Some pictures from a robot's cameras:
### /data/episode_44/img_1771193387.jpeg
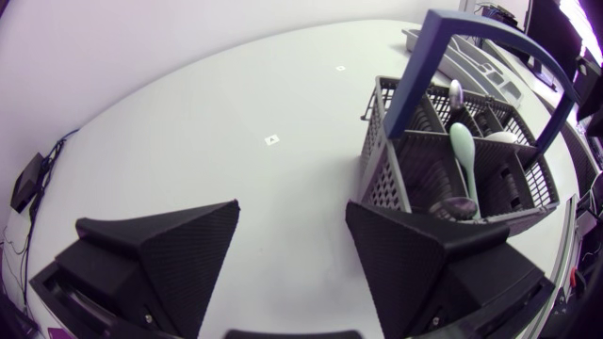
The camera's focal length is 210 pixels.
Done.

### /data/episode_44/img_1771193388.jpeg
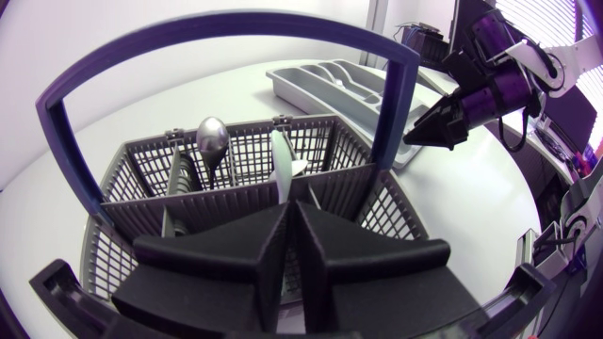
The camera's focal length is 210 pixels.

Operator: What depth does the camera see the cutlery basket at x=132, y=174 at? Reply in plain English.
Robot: 0.17 m from the camera.
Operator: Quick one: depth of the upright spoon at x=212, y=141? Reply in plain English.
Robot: 0.18 m or so.
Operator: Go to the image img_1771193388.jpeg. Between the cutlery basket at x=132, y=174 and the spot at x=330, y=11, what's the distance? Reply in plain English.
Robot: About 0.98 m apart.
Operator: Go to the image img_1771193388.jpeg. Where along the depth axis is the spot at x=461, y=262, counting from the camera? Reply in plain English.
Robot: It's roughly 0.19 m from the lens.
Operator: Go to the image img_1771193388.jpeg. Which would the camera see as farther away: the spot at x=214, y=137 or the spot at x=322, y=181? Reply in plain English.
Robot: The spot at x=214, y=137 sits farther back.
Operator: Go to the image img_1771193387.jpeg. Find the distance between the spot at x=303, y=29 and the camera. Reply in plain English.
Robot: Roughly 0.57 m.
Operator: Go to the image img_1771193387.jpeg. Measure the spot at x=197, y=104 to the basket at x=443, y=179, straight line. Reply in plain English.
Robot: Around 0.40 m.
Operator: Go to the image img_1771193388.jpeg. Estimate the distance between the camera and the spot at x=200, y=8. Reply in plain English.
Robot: It's 0.47 m away.
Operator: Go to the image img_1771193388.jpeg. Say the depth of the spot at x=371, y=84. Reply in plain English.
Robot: About 0.56 m from the camera.
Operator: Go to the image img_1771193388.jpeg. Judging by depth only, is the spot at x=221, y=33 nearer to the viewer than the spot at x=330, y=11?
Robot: Yep.
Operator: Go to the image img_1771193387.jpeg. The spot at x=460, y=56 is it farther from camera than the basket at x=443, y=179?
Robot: Yep.
